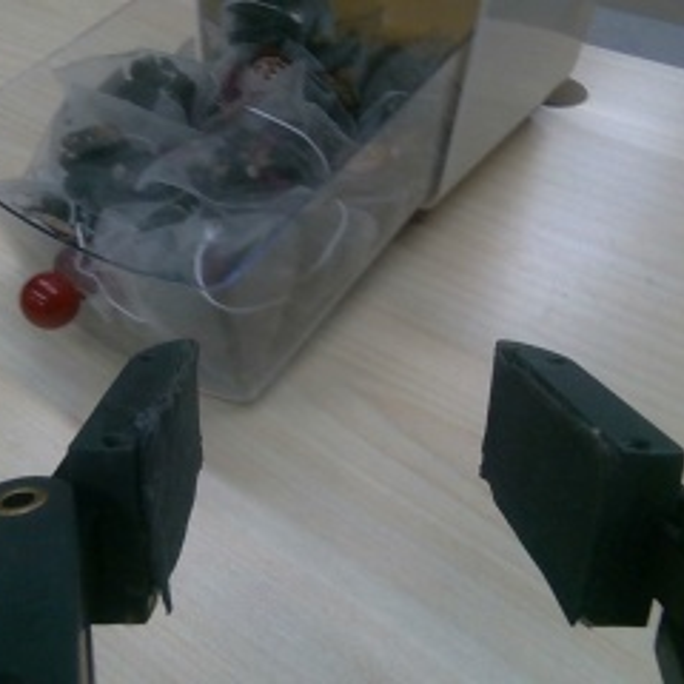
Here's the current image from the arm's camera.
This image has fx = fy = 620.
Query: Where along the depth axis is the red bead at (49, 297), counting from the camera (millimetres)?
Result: roughly 182mm
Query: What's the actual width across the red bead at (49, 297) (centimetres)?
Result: roughly 1.6cm
